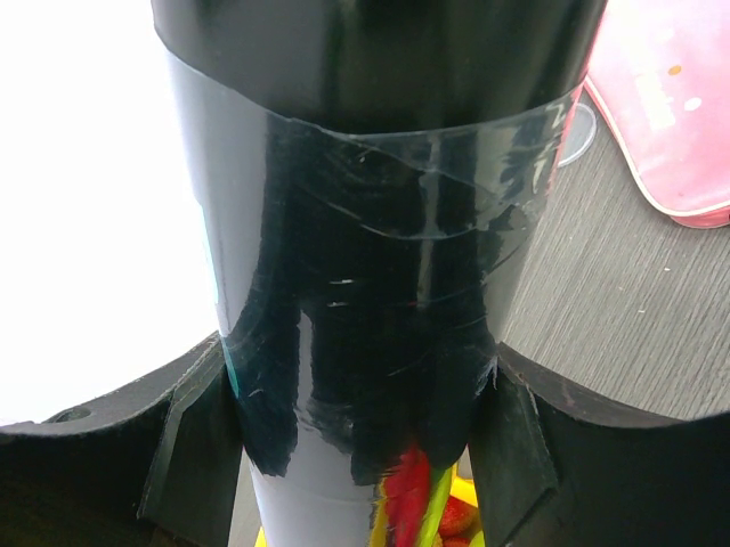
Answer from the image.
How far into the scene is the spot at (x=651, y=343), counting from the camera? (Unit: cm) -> 30.4 centimetres
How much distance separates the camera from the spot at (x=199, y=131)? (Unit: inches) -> 2.6 inches
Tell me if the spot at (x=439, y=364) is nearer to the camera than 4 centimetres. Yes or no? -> no
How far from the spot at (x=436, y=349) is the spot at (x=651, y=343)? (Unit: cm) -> 29.0 centimetres
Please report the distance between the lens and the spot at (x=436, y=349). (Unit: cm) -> 8.1 centimetres
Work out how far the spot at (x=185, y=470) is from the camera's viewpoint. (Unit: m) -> 0.085 metres
